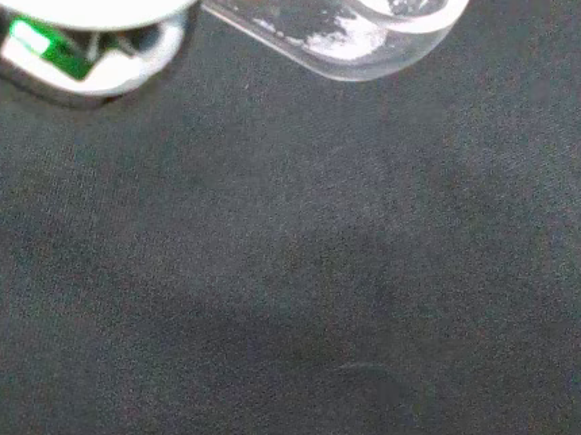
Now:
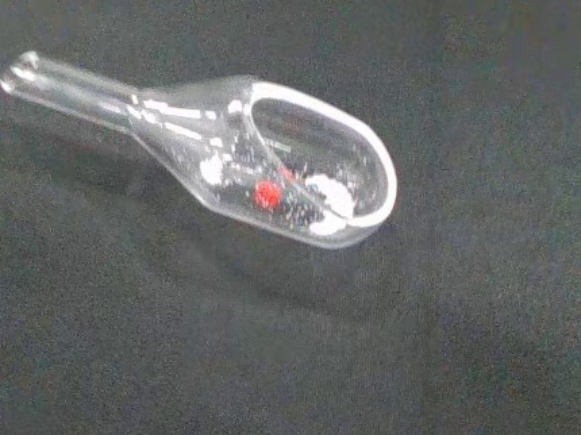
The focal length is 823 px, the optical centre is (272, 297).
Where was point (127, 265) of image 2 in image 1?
[27, 135]
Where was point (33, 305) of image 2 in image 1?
out of view
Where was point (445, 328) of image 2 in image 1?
[402, 220]
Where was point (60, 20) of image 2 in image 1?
out of view
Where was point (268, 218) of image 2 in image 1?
moved
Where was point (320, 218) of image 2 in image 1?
moved
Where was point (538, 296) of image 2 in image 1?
[508, 187]
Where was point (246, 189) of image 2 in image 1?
moved
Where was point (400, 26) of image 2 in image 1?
out of view
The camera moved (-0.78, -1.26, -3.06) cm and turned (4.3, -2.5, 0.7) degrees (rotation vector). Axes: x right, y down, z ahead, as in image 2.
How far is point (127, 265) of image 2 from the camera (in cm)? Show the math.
Same point in image 1: (27, 135)
Lens distortion: small
With the camera's turn undone = (27, 135) rotated by (-4.3, 2.5, -0.7) degrees = (67, 203)
Shift in y = 203 - 265 = -62 px
Pixels from centre = 203 - 297 = -94 px
Depth = (focal length * move down - pixels from centre * move ahead) / shift = (823 * (-1.26) - (-94) * (-3.06)) / (-62) = (-1036.98 - 287.64) / (-62) = -1324.62 / (-62) = 21.4 cm
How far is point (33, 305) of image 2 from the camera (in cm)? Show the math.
Same point in image 1: out of view, so can't triangulate
Depth ~ 20.6 cm
